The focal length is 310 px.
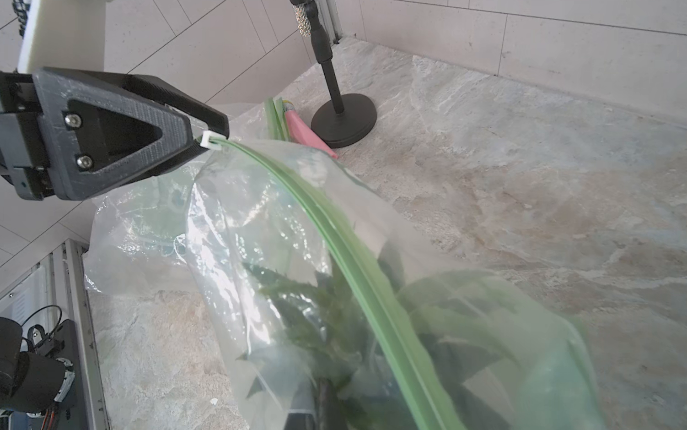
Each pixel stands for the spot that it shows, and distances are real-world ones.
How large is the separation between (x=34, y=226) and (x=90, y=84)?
64.2cm

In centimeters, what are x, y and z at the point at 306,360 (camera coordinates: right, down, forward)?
(-1.2, 4.2, 9.4)

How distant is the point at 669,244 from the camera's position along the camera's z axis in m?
0.32

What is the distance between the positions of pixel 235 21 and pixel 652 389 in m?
0.77

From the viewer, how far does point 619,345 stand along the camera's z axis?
0.29 meters

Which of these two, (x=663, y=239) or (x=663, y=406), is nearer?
(x=663, y=406)

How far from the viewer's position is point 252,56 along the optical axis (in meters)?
0.68

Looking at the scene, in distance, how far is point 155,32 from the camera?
1.782ft

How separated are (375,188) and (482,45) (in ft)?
0.88

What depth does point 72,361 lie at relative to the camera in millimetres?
410

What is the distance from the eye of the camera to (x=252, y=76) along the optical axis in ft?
2.29

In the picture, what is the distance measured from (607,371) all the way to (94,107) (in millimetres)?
409

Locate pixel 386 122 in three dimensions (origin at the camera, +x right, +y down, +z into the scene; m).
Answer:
(0.067, -0.142, 0.523)

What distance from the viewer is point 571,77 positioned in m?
0.43

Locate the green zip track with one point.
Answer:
(342, 256)

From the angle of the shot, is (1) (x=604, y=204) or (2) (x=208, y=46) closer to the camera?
(1) (x=604, y=204)

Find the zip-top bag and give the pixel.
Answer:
[219, 231]

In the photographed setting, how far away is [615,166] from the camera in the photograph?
379 millimetres
